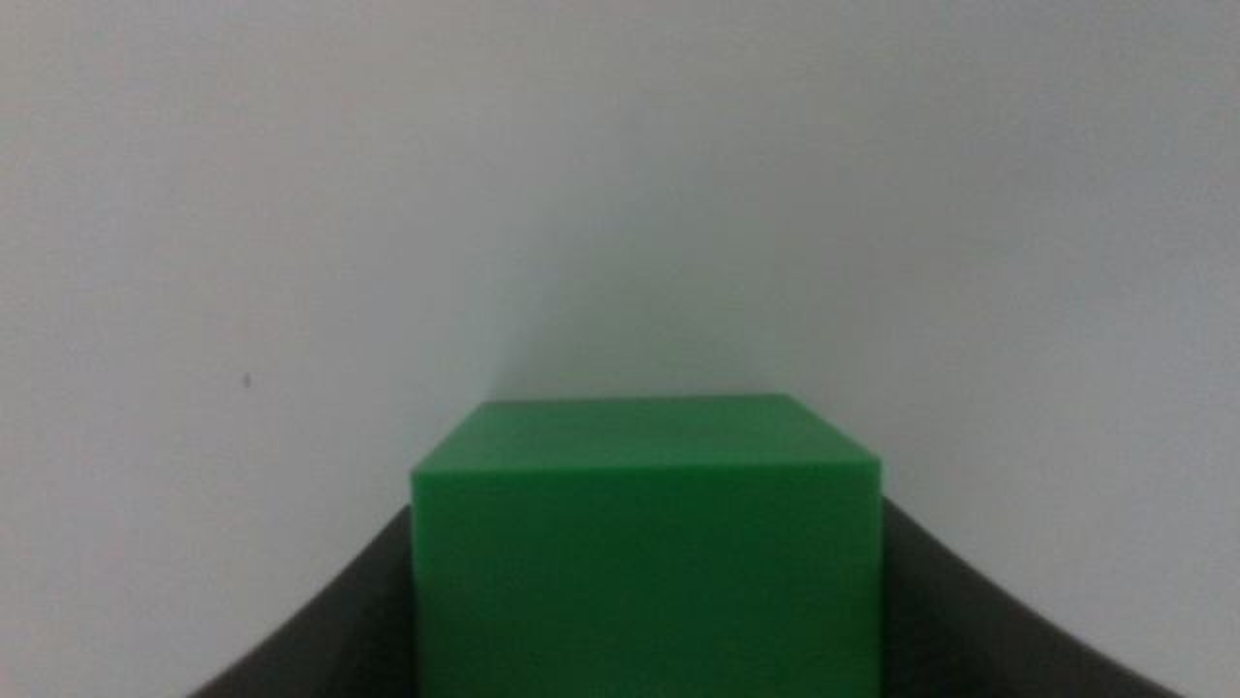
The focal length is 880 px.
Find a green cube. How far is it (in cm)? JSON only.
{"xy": [648, 532], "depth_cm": 9.9}
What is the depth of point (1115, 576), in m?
0.156
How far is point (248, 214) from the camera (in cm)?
14.8
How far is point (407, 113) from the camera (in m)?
0.148
